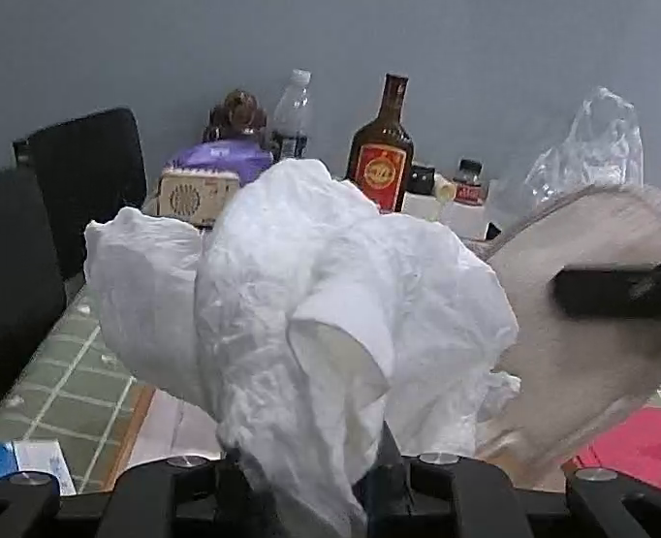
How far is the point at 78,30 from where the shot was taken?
1193 millimetres

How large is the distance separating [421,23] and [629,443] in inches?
40.07

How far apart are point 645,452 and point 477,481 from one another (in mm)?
301

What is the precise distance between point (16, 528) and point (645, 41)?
1.44m

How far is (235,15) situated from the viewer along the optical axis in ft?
3.96

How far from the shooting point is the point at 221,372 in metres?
0.12

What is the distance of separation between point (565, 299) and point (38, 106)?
119.5 centimetres

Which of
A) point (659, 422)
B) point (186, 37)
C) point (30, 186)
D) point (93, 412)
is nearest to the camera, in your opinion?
point (659, 422)

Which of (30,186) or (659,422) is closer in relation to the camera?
(659,422)

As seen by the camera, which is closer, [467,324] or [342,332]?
[342,332]

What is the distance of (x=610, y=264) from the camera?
0.821 feet

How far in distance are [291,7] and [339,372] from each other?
1.19 metres

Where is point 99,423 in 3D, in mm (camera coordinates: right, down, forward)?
(-163, 109, 491)

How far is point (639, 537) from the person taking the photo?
79mm

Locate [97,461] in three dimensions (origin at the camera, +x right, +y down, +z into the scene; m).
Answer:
(-0.151, 0.125, 0.444)

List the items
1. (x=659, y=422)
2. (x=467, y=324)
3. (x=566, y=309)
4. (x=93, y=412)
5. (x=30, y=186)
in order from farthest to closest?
(x=30, y=186) > (x=93, y=412) > (x=659, y=422) > (x=566, y=309) > (x=467, y=324)

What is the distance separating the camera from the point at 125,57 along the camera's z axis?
1.21 meters

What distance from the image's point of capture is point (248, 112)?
117.0 cm

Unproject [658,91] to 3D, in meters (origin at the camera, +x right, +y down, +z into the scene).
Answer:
(0.646, -0.349, 1.304)

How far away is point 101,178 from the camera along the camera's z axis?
37.29 inches

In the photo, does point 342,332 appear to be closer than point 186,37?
Yes

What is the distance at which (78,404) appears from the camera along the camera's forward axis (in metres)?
0.51

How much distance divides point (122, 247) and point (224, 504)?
0.224 feet
